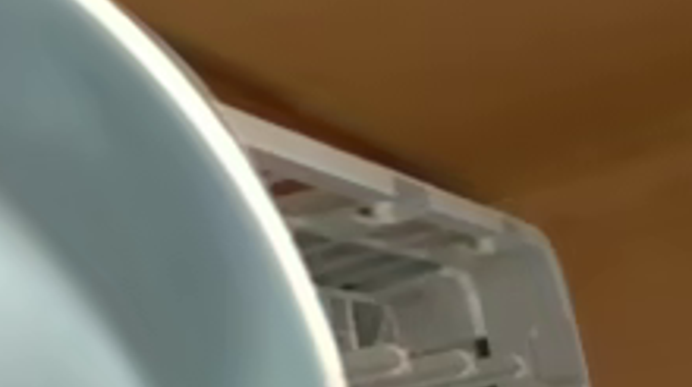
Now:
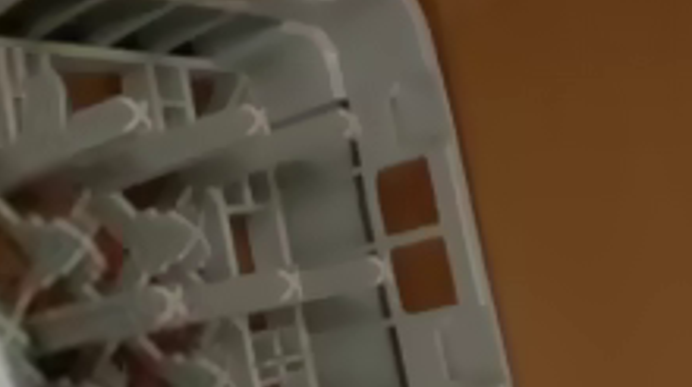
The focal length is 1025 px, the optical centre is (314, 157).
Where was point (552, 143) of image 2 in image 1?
[625, 378]
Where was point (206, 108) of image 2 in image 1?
[373, 340]
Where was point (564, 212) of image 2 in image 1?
out of view
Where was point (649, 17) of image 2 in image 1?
out of view
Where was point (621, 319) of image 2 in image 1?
out of view
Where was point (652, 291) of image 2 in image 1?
out of view
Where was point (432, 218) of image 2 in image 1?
out of view
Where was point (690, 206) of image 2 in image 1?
out of view
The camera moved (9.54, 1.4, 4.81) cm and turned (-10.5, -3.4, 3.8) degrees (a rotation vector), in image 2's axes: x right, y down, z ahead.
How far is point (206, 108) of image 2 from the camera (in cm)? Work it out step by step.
Same point in image 1: (373, 340)
Lens distortion: small
Without the rotation = (373, 340) rotated by (10.5, 3.4, -3.8) degrees = (439, 145)
Parallax in x = 439 - 206 = 233 px
Pixels from centre = 439 - 314 = 125 px
Depth = (focal length · move right - pixels from centre · move ahead) / parallax = (1025 · 9.54 - 125 · 4.81) / 233 = (9778.5 - 601.25) / 233 = 9177.25 / 233 = 39.4 cm
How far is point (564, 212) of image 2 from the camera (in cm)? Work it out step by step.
Same point in image 1: out of view, so can't triangulate
Depth ≈ 54.6 cm
